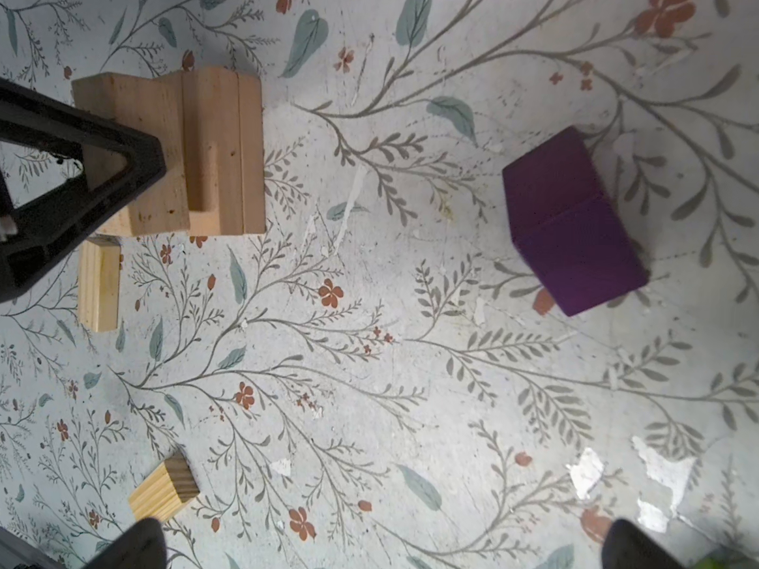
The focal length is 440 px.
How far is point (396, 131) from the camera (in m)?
0.191
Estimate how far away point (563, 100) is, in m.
0.156
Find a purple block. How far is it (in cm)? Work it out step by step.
Pixel: (570, 238)
Endpoints: (529, 152), (602, 303)
Apparent span = sqrt((602 - 529)**2 + (303 - 152)**2) = 168 px
Actual span ~ 5.6 cm
Distance = focal length * actual span / apparent span = 440 * 5.6 / 168 = 14.7 cm
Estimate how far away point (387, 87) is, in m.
0.192
